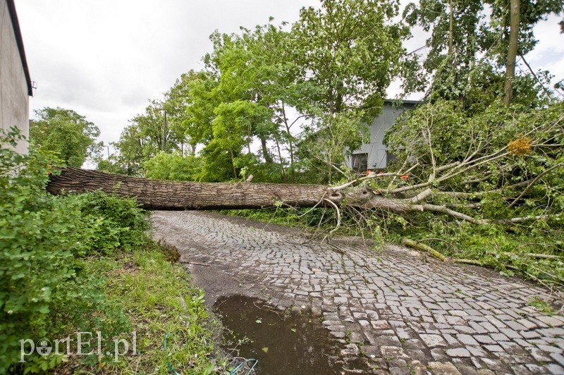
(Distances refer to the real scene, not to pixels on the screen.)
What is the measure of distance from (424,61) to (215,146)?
10.4 m

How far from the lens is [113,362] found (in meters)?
1.75

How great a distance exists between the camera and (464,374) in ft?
6.18

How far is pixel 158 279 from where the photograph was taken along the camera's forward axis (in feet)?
10.6

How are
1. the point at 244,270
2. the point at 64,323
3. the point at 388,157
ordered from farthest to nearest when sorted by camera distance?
the point at 388,157 → the point at 244,270 → the point at 64,323

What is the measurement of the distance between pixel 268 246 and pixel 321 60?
9265 millimetres

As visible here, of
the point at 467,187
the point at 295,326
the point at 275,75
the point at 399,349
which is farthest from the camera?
the point at 275,75

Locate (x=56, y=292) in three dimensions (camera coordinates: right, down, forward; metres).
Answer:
(-1.38, 0.64, 1.40)

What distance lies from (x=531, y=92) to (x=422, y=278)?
9356 millimetres

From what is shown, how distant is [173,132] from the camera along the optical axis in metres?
24.5

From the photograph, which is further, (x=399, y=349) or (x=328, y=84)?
(x=328, y=84)

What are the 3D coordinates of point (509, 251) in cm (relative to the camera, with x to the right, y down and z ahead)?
(432, 121, 436)

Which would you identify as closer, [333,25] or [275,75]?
[275,75]

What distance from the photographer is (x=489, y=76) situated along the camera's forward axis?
9336 millimetres

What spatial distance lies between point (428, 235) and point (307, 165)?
4.79 meters

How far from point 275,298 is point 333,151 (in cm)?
577

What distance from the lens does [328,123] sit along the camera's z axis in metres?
8.50

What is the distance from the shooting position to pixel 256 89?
9.38 m

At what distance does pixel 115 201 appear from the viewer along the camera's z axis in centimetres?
428

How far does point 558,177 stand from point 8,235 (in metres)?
7.82

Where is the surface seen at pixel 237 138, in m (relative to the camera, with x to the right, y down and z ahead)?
(-1.81, -2.01, 9.43)

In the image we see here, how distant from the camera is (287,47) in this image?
1100cm

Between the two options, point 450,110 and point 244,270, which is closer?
point 244,270
